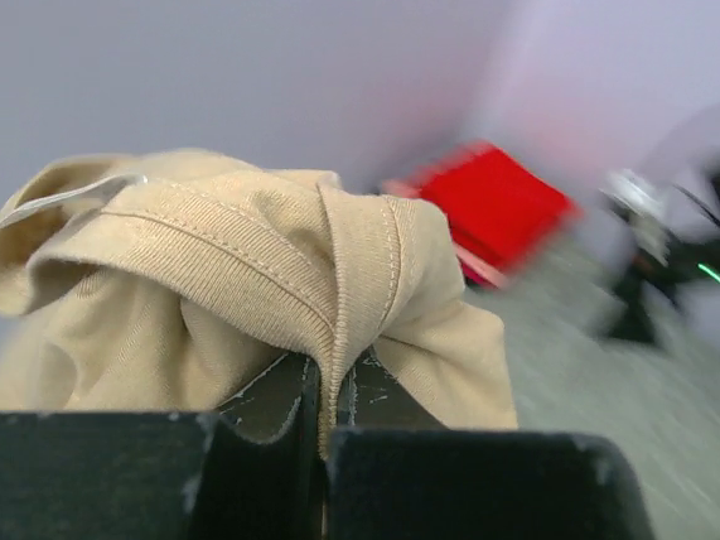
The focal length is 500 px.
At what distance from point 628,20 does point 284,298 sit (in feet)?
2.607

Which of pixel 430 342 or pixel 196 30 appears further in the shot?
pixel 196 30

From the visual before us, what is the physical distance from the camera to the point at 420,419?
0.079 m

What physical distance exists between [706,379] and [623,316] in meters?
0.399

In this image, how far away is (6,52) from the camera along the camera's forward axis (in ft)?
1.136

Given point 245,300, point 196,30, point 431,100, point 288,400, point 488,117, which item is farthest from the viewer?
point 488,117

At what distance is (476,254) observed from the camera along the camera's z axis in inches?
29.70

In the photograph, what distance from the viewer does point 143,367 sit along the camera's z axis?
0.124 meters

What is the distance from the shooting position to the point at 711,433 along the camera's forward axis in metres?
0.715

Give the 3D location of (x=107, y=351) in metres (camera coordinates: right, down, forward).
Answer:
(-0.066, 0.021, 0.128)

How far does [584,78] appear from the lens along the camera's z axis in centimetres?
77.5

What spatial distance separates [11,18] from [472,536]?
43.5 centimetres

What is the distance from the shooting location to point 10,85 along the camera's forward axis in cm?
36.2

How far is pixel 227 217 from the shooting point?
10.8cm

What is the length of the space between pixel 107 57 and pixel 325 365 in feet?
1.332

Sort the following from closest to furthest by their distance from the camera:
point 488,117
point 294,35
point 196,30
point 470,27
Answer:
1. point 196,30
2. point 294,35
3. point 470,27
4. point 488,117

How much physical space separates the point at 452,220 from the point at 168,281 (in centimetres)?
68.7

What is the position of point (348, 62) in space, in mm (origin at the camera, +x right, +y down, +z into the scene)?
(-15, -266, 631)

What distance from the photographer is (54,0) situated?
347mm

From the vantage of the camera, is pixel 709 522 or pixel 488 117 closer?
pixel 709 522

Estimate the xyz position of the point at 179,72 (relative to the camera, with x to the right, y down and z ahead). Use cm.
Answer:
(-16.9, -18.5, 46.0)

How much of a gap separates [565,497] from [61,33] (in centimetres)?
45.0

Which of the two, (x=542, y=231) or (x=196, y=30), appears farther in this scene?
(x=542, y=231)
